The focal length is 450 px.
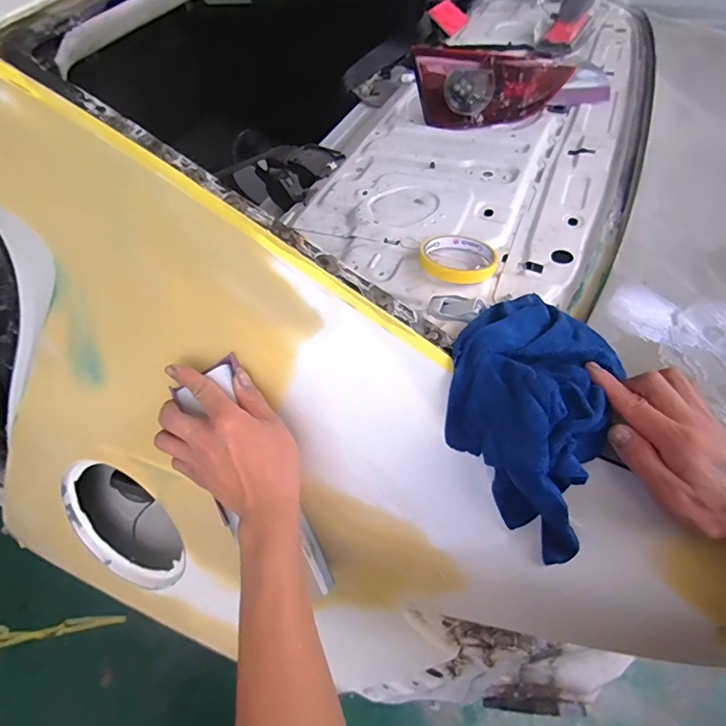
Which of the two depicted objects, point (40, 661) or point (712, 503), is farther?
point (40, 661)

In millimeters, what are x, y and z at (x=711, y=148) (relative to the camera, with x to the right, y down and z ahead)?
(491, -303, 641)

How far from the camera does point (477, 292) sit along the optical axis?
0.49 m

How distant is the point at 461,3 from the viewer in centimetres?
115.8

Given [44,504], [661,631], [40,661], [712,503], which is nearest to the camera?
[712,503]

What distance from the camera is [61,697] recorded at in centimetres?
139.1

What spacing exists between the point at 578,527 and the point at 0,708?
169.1 centimetres

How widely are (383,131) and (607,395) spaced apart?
575 mm

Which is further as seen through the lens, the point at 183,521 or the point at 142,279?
the point at 183,521

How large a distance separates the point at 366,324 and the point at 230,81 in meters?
1.27

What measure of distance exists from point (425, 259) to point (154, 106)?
1.21 m

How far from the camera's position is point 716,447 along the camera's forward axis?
1.136ft

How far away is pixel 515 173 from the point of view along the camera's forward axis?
639 mm

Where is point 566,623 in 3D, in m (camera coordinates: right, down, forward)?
(0.178, 0.228, 0.399)

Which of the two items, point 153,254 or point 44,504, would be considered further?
point 44,504

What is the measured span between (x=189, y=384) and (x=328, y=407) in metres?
0.13

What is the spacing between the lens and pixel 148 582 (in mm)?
591

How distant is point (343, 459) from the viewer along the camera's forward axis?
1.381ft

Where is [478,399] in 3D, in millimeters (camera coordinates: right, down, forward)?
(97, 30, 384)

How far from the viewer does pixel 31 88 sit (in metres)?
0.42

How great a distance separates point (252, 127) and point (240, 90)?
10.2 cm

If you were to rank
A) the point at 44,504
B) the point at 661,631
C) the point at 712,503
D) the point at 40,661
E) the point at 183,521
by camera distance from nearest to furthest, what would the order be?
the point at 712,503, the point at 661,631, the point at 183,521, the point at 44,504, the point at 40,661

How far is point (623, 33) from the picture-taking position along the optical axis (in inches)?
36.03
